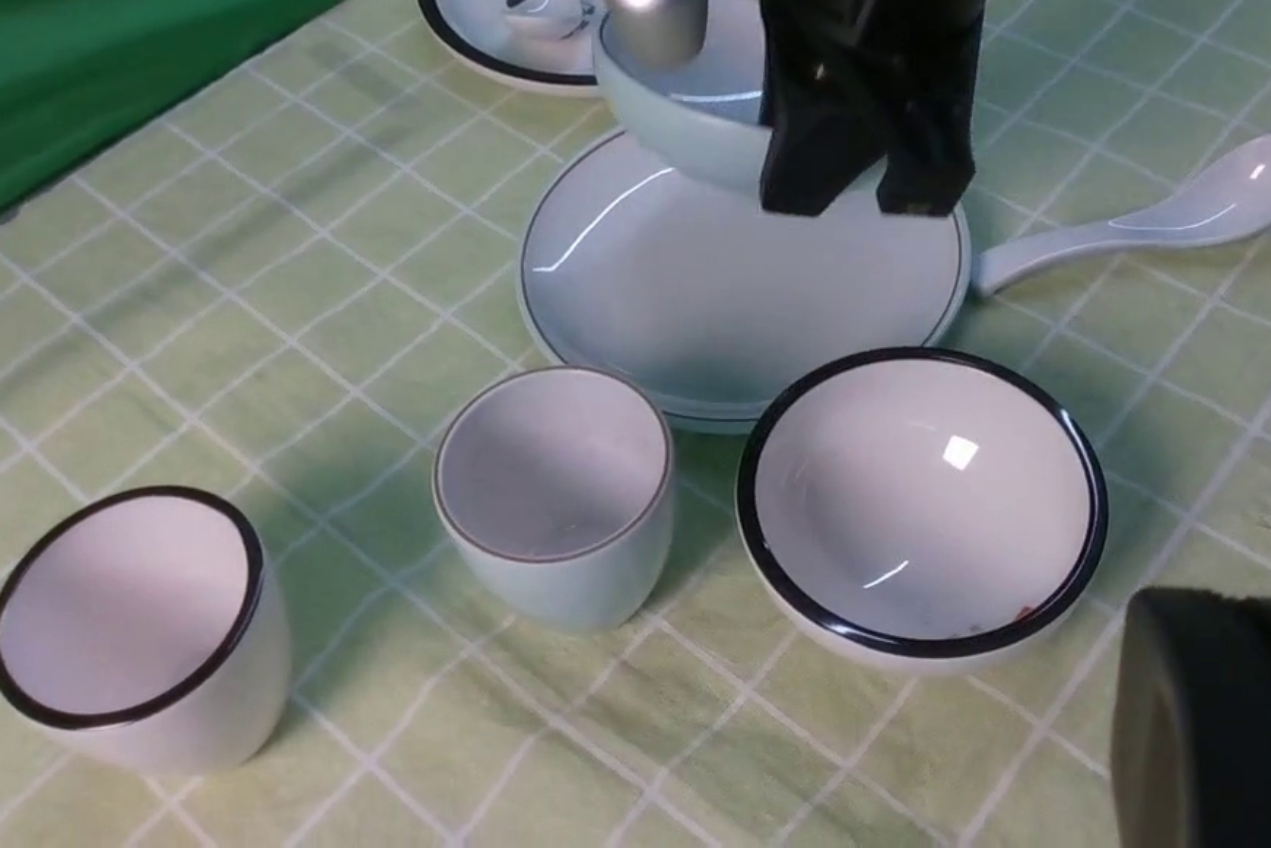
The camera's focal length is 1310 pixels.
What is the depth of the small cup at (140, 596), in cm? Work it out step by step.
Actual span ≈ 8.0 cm
Endpoints: (140, 489), (140, 771)
Span in pixels = 771 - 489 = 282 px
Distance from the camera = focal length × actual span / span in pixels = 1310 × 8.0 / 282 = 37.2 cm
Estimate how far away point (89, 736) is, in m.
0.349
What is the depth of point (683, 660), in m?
0.430
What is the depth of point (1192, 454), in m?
0.468
